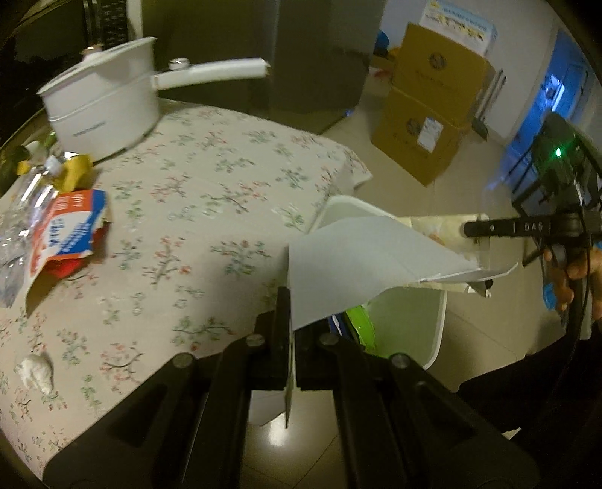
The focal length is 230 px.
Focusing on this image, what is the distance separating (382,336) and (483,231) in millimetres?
253

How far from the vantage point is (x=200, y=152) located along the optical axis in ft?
1.013

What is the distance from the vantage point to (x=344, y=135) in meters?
0.961

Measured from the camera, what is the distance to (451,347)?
47.8cm

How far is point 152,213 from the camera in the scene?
0.237m

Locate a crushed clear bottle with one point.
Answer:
[19,226]

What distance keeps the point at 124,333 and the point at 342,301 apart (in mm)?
195

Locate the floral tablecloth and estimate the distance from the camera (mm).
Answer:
(211, 211), 247 mm

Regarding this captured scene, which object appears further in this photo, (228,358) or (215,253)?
(215,253)

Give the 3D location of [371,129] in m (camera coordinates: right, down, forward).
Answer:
(0.416, -0.557, 1.055)

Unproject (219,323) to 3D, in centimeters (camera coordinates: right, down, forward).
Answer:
(-6.1, 7.3, 18.0)

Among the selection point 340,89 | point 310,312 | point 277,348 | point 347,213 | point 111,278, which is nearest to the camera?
point 277,348

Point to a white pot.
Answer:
(102, 105)

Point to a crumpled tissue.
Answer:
(36,371)

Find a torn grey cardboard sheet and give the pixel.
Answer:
(358, 260)

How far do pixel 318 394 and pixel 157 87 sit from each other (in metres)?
0.673

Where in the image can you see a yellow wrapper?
(75, 169)

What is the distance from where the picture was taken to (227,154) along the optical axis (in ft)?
1.013

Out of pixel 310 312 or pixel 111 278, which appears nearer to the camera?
pixel 310 312

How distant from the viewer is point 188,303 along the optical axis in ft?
0.609

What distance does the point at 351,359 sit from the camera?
0.068 m

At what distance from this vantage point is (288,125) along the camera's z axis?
2.061 ft

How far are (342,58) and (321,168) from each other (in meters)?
0.662
